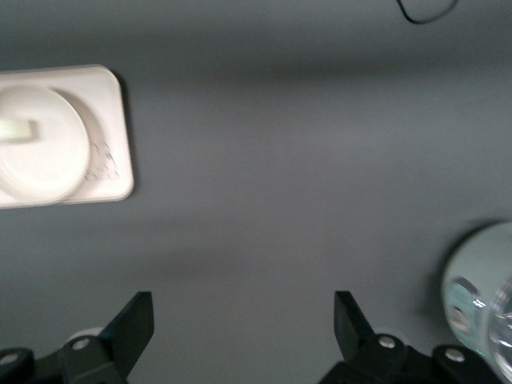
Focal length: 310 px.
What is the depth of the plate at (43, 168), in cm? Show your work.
True size ≈ 20.1 cm
Edge pixels: (45, 87), (45, 203)
Size in the image = 203 - 87 = 116 px
Distance from the camera = focal length · true size / size in the image = 310 · 20.1 / 116 = 53.7 cm
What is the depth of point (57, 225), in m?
0.560
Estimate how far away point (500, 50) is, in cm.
49.3
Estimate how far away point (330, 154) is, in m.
0.527
